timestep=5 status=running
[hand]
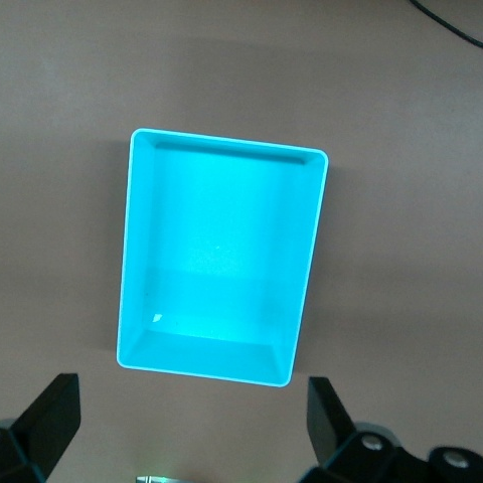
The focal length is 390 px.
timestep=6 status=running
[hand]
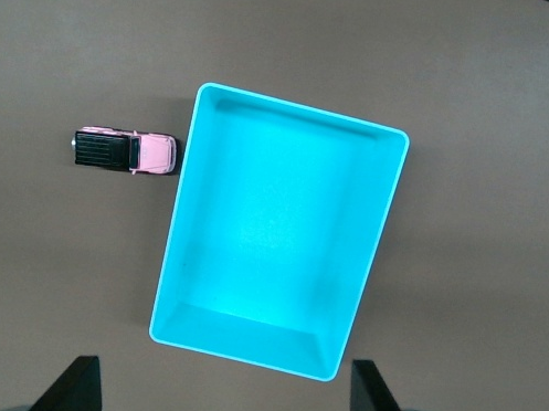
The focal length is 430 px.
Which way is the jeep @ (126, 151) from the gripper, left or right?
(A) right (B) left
B

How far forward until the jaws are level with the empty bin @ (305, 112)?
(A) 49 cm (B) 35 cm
B

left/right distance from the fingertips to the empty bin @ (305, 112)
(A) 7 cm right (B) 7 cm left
A

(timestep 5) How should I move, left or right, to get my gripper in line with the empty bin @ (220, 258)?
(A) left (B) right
B

